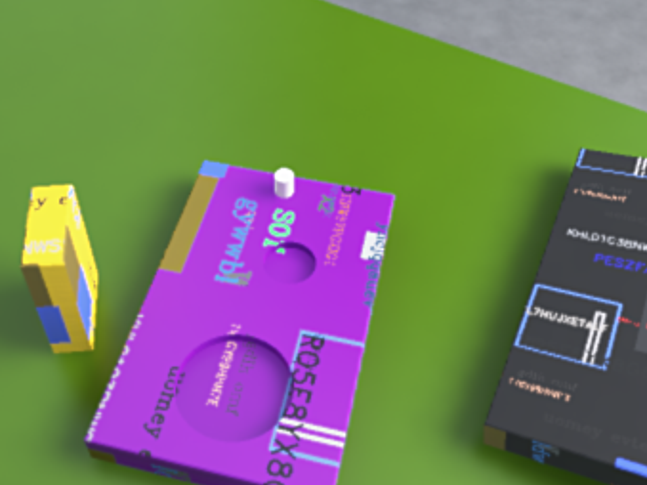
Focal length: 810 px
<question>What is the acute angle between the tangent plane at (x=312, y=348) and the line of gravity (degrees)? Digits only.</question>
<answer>90</answer>
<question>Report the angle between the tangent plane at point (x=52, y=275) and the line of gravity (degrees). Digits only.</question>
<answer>0</answer>
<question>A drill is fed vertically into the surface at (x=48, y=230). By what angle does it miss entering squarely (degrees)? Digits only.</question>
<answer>0</answer>
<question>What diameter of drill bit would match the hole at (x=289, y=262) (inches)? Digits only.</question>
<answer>0.8</answer>
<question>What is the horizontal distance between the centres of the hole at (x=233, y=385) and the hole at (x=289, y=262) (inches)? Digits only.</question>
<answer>2.2</answer>
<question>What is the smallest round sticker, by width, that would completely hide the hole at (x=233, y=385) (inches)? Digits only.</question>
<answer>1.6</answer>
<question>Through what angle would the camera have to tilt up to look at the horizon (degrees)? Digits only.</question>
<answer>51</answer>
